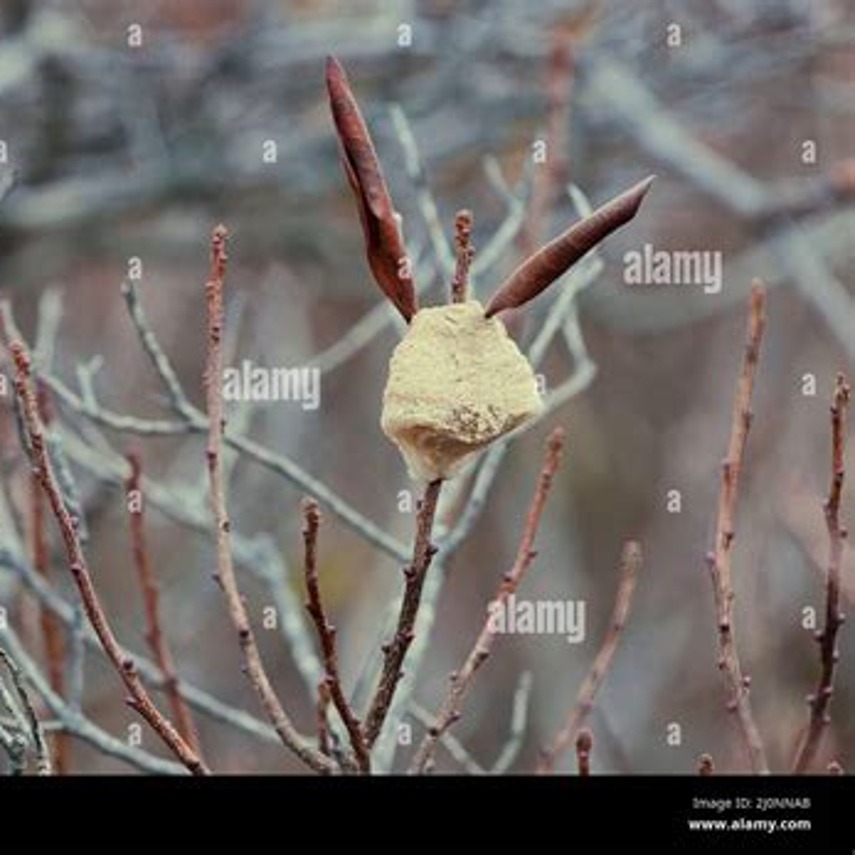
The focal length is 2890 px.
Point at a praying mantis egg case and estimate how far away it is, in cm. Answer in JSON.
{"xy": [454, 388], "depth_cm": 46.6}
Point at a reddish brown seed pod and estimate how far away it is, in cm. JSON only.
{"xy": [370, 195], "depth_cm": 46.6}
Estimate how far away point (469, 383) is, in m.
0.467
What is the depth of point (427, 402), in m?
0.467
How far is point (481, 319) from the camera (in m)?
0.468
